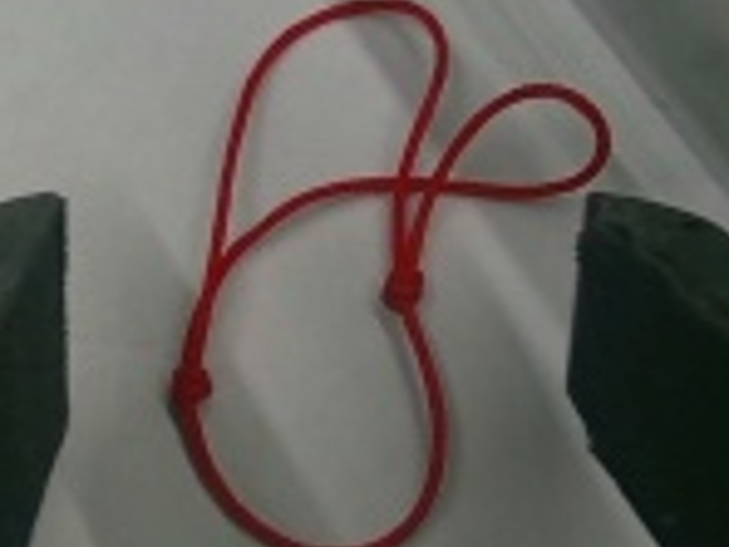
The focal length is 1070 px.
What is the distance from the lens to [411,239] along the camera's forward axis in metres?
0.123

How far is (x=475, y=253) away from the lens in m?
0.124

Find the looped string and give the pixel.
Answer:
(347,268)

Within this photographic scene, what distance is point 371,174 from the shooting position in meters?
0.126

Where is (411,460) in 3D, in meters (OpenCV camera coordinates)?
(0.005, 0.020, 0.117)

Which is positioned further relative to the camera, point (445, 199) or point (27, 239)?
point (445, 199)

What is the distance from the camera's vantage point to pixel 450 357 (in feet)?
0.394

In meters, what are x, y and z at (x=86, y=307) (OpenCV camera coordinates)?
(-0.032, 0.004, 0.118)

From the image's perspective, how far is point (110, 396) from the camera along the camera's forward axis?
11.6 centimetres

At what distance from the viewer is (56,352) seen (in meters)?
0.088

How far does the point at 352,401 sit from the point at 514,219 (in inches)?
1.11

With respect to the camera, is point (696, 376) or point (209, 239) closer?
point (696, 376)

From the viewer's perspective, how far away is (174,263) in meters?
0.121

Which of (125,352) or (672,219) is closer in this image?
(672,219)

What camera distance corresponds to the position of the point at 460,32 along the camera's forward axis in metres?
0.132

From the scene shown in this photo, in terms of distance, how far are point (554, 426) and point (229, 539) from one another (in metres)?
0.037

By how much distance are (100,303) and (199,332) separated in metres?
0.012

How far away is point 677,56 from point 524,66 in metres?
0.018
